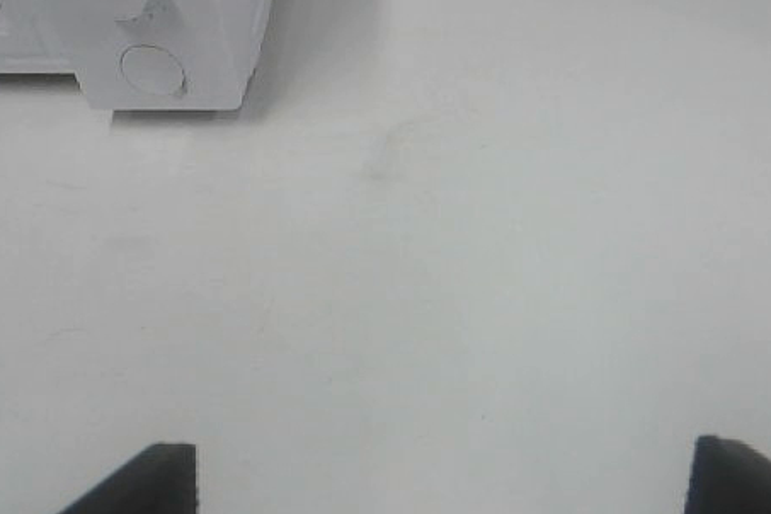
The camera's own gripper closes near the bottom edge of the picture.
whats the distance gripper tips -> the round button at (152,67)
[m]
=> 0.41 metres.
